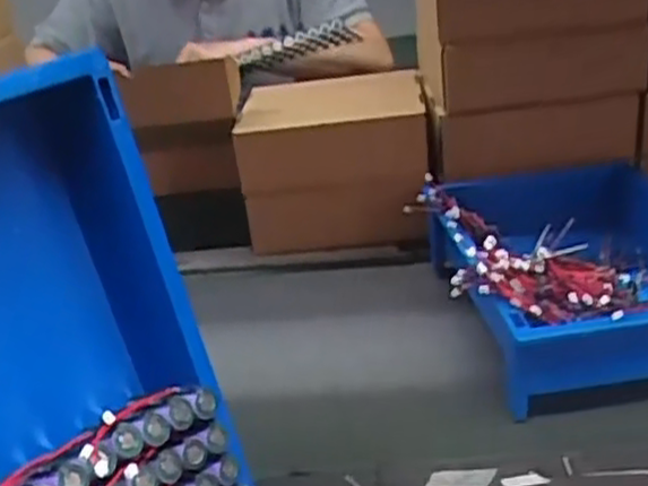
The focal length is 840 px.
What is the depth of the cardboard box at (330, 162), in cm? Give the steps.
Edge pixels: (235, 160), (428, 160)
Physical size ≈ 23.1 cm
Apparent size = 428 - 235 = 193 px
Depth = focal length * physical size / apparent size = 840 * 23.1 / 193 = 100.5 cm
